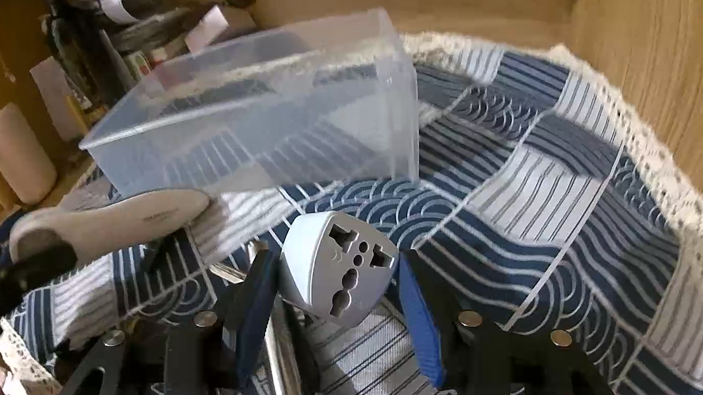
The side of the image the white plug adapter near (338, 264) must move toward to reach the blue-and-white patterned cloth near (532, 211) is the right.
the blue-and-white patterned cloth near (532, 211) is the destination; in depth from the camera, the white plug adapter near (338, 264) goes farther
